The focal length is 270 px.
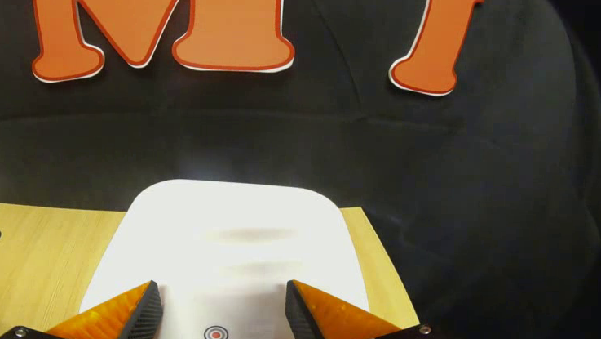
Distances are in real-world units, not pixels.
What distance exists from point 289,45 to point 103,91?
0.786ft

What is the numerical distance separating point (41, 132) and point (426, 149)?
69.9 cm

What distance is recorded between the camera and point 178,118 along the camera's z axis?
31.5 centimetres

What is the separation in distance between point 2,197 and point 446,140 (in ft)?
3.41

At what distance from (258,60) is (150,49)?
124 millimetres

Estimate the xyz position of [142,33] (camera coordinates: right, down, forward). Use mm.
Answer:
(-156, -171, 209)

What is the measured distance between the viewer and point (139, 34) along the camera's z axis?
208 millimetres

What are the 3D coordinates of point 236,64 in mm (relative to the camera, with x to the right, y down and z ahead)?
(-66, -139, 276)

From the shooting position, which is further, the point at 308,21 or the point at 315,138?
the point at 315,138

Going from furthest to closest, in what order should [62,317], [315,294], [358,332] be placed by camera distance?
[62,317] → [315,294] → [358,332]

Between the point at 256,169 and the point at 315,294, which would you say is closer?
the point at 315,294

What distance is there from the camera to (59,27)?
156mm

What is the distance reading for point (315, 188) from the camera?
0.52 metres

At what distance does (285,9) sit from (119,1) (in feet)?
0.59

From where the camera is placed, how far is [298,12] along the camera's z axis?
0.25m

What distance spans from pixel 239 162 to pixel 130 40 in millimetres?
263

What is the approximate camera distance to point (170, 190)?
8.86 inches

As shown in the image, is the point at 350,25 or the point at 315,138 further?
the point at 315,138

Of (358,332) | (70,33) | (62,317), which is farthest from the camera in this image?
(62,317)

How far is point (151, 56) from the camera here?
23.4cm

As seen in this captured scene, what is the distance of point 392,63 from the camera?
1.077 feet

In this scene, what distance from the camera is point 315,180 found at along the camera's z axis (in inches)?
19.56

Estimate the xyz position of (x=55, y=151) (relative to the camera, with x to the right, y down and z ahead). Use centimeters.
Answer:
(-39.1, -3.9, 28.9)
